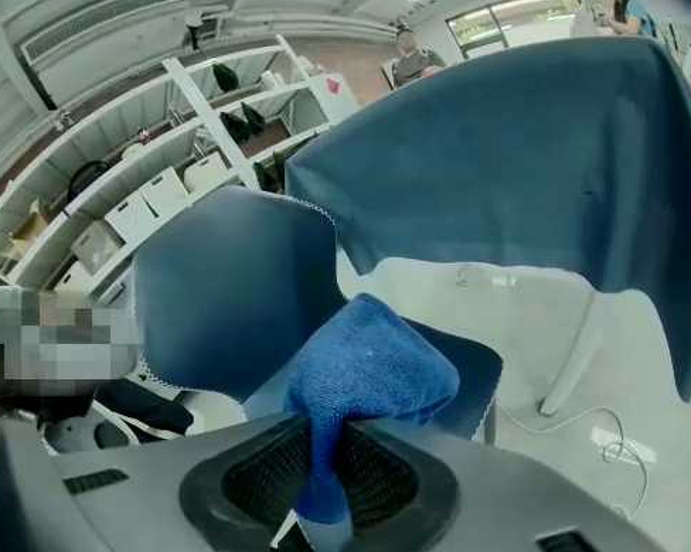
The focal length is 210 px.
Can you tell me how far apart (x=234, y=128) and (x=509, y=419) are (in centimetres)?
204.3

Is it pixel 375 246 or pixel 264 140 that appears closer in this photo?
pixel 375 246

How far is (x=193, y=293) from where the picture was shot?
34.6 cm

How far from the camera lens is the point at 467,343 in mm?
323

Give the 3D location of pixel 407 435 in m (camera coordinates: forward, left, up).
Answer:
(0.072, -0.027, -0.064)

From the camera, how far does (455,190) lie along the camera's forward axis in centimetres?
28.7

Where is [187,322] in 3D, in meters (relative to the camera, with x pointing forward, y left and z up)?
(0.331, 0.296, -0.080)

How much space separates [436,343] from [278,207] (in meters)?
0.41

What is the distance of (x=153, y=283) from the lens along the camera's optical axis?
309 millimetres

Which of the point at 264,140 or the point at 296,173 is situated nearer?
the point at 296,173

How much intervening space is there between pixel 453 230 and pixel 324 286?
0.30m

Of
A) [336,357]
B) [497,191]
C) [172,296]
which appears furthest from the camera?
[172,296]

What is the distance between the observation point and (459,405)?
0.817ft

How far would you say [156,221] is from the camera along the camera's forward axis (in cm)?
99.4

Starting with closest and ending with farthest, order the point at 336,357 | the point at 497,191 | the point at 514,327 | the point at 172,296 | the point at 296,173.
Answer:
the point at 336,357 < the point at 497,191 < the point at 172,296 < the point at 296,173 < the point at 514,327

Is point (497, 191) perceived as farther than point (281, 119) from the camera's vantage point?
No

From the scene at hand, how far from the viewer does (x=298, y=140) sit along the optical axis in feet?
5.19

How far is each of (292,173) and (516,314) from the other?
94.5 cm

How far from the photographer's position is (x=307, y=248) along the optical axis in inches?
18.24

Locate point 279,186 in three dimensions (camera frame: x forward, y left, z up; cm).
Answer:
(148.9, 47.0, 67.2)

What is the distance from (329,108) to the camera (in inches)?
70.16

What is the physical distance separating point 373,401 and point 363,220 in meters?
0.40

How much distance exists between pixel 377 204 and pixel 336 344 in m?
0.34
